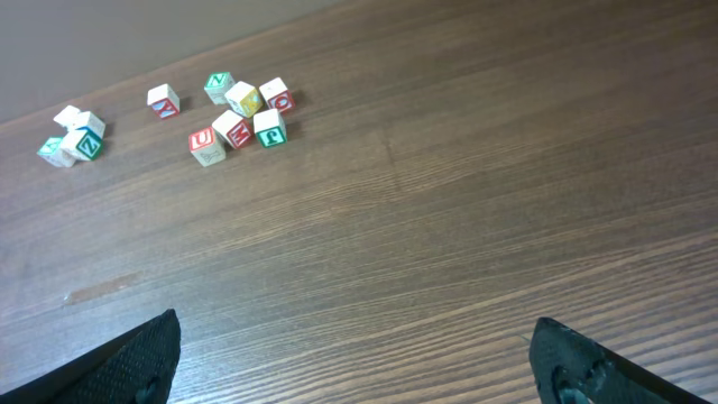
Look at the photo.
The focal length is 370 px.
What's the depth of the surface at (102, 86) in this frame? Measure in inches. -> 23.1 in
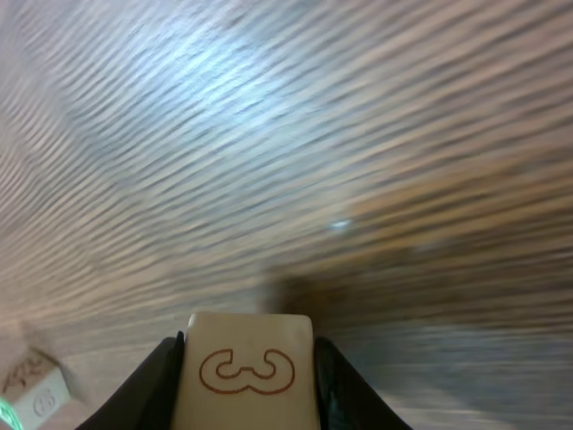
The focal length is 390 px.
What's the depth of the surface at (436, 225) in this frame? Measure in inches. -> 3.2 in
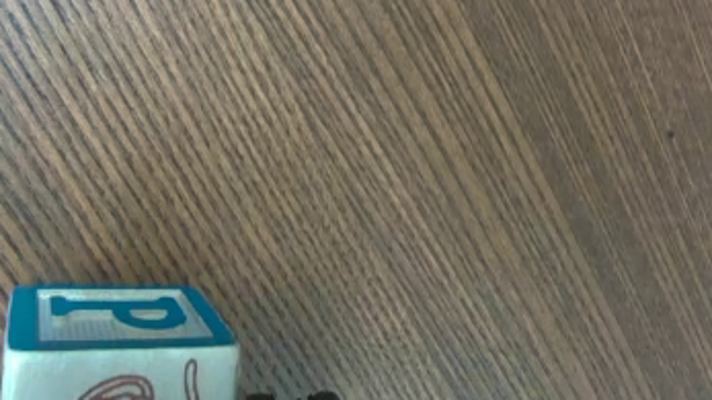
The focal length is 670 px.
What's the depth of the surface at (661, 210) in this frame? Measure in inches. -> 6.2 in
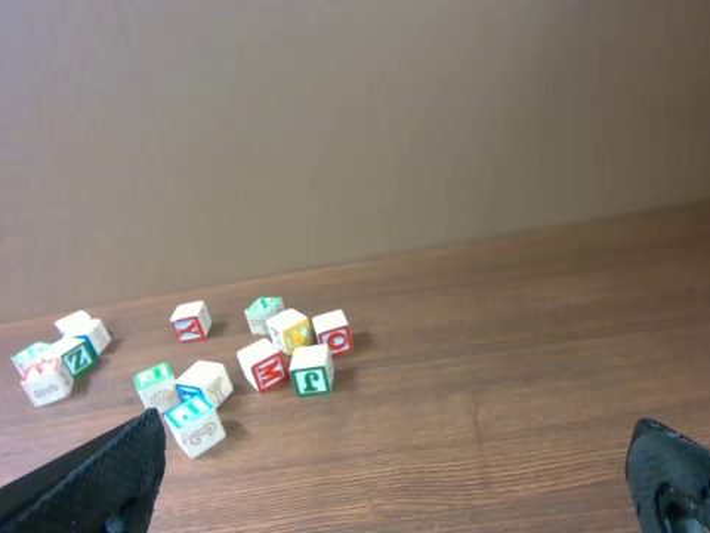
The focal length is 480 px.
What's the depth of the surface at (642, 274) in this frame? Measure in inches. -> 18.4 in
